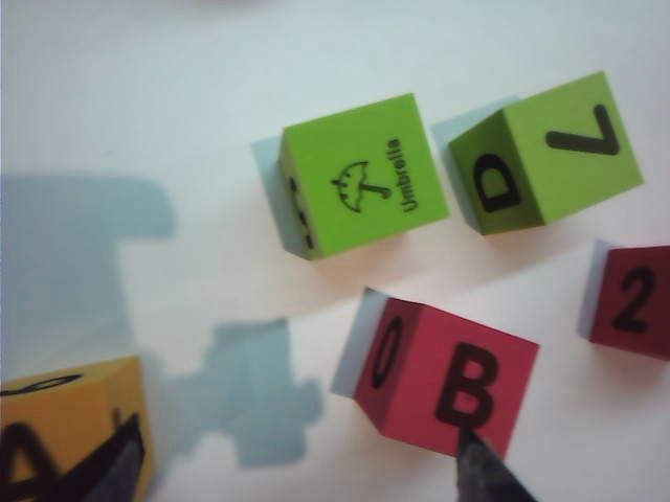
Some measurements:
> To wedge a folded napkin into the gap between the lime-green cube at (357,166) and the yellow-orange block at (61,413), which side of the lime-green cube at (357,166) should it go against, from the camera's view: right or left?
left
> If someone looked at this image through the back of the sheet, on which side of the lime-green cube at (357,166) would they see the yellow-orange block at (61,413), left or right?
right
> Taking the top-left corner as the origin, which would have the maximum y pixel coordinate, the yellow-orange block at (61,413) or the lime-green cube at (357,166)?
the yellow-orange block
